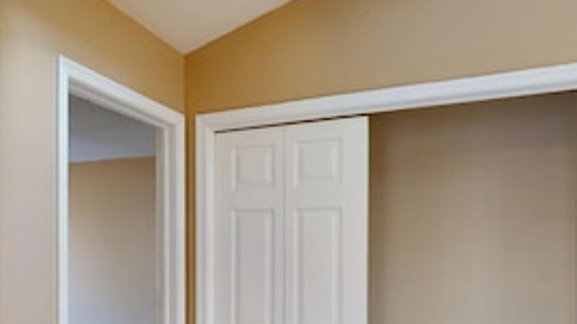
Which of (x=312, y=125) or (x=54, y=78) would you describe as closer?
(x=54, y=78)

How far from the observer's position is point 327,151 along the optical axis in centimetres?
243

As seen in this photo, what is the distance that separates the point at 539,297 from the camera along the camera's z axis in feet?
8.76

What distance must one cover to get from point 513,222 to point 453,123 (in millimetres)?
574

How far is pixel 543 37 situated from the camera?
2182 mm

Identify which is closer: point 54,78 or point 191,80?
point 54,78

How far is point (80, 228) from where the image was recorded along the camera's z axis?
578cm

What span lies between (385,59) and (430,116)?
669 mm

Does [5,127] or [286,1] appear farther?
[286,1]

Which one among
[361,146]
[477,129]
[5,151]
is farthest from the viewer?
[477,129]

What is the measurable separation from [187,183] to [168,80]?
1.70 feet

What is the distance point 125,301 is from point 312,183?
398cm

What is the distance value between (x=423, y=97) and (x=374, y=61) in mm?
270

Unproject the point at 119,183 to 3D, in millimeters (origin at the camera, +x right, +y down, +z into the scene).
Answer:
(-2020, 255, 5736)

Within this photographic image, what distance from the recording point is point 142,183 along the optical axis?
18.5ft

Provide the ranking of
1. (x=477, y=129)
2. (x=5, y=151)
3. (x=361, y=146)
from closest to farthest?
1. (x=5, y=151)
2. (x=361, y=146)
3. (x=477, y=129)

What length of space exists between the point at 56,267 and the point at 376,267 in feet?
5.90

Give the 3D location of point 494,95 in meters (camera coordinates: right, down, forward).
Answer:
(0.75, -0.23, 2.20)

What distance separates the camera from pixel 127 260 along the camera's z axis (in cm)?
559

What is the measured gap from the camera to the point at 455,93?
2.24m

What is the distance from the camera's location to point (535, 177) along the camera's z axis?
8.99ft

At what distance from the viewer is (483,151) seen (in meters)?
2.83

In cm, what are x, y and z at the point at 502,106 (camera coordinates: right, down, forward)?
(100, -24, 282)
